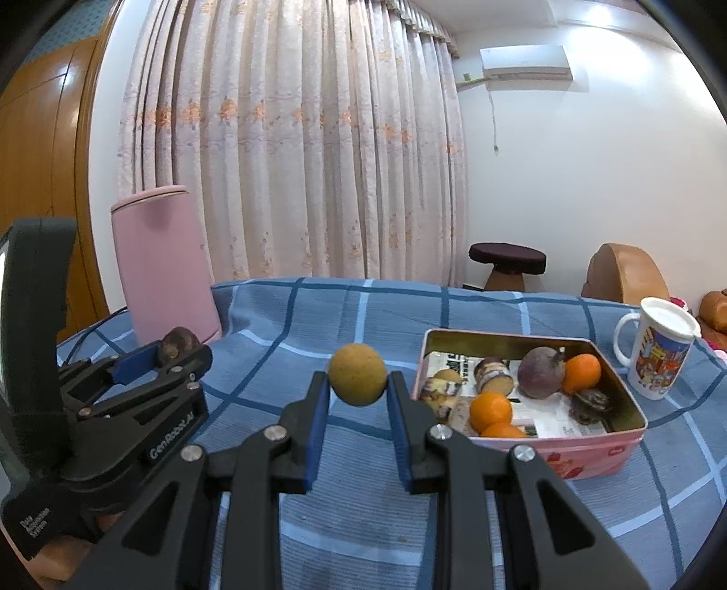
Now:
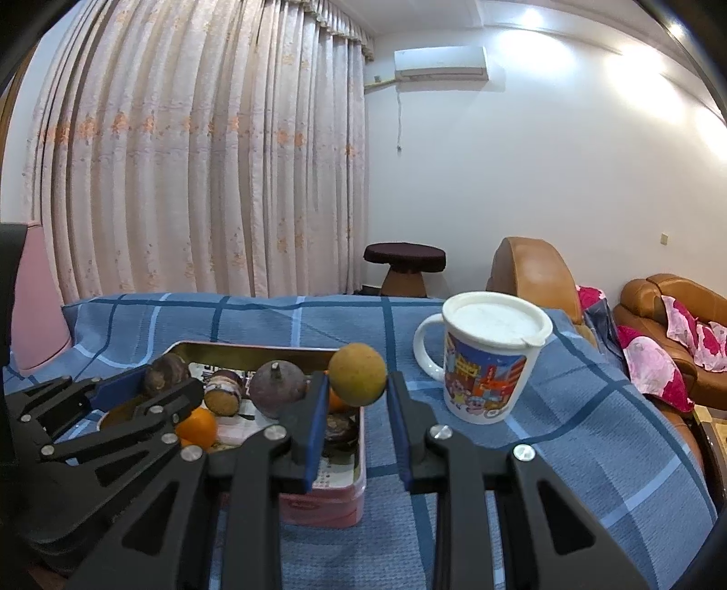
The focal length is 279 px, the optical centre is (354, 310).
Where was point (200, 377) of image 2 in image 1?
[445, 366]
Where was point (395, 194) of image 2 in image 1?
[494, 194]
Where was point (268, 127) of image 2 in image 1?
[377, 123]
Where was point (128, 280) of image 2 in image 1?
[243, 267]
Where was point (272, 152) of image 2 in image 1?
[383, 148]
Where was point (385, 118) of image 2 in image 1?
[480, 117]
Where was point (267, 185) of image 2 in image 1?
[380, 180]
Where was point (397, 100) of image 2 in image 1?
[489, 99]
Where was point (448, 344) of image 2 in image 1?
[647, 335]
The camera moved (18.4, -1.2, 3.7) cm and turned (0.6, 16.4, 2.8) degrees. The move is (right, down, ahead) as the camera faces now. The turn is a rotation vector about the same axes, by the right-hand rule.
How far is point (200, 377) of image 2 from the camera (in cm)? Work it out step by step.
Match in image 1: (445, 366)
Lens distortion: too large to triangulate
Estimated depth ≈ 26.4 cm
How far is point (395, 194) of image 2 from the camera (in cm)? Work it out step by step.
Match in image 1: (494, 194)
Lens distortion: too large to triangulate
Estimated depth ≈ 235.6 cm
